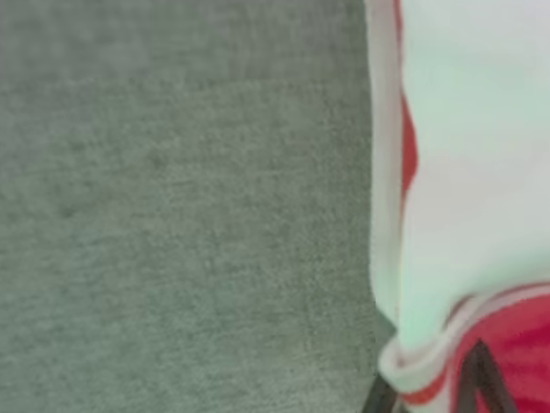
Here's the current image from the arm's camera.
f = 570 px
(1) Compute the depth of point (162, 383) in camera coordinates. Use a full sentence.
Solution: The estimated depth of point (162, 383) from the camera is 139mm.
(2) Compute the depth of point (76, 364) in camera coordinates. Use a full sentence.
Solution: The estimated depth of point (76, 364) from the camera is 138mm.
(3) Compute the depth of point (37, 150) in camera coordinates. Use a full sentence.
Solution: The estimated depth of point (37, 150) from the camera is 124mm.
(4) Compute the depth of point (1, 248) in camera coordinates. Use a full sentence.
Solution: The estimated depth of point (1, 248) from the camera is 130mm.
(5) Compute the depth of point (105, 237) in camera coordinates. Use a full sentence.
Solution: The estimated depth of point (105, 237) from the camera is 128mm.
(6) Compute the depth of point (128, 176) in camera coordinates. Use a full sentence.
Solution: The estimated depth of point (128, 176) from the camera is 124mm.
